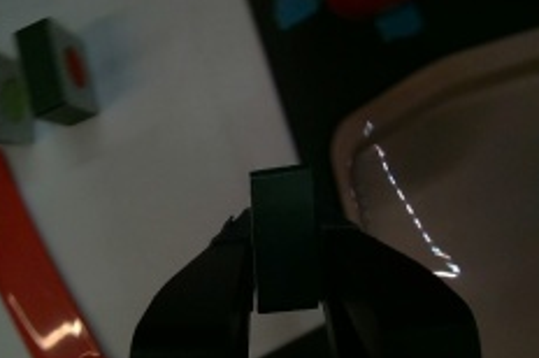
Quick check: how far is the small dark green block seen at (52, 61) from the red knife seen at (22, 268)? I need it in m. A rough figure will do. 0.10 metres
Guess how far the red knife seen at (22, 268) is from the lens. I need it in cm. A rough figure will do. 23 centimetres
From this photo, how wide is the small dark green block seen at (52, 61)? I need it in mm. 35 millimetres
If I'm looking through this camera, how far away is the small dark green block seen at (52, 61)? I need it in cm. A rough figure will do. 20 centimetres
